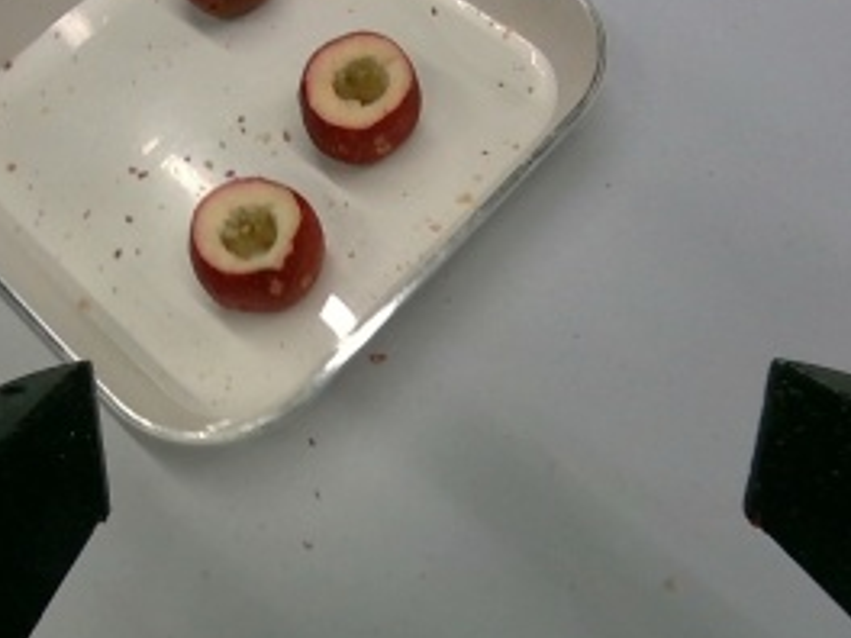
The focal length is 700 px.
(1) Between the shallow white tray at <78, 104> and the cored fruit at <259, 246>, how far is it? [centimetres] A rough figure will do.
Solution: approximately 8 centimetres
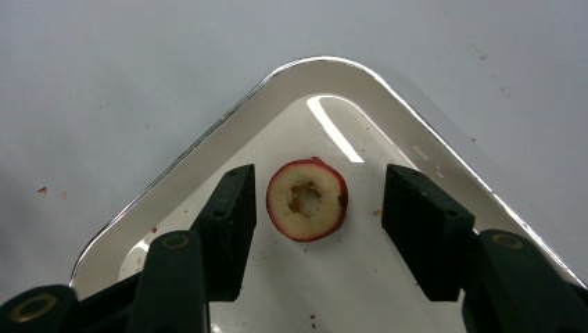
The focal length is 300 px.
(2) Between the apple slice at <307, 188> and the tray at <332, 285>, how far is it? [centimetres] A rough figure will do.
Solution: approximately 4 centimetres
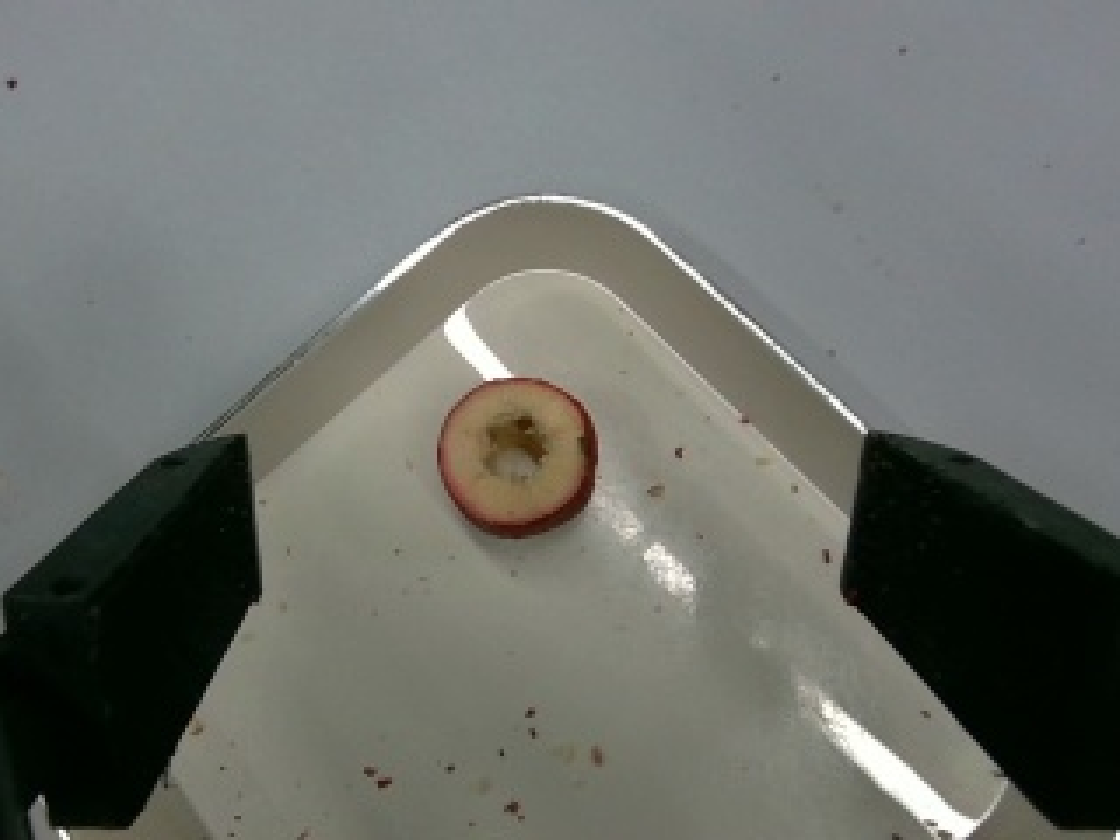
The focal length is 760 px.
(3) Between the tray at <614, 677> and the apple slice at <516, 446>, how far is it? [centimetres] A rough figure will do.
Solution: approximately 5 centimetres
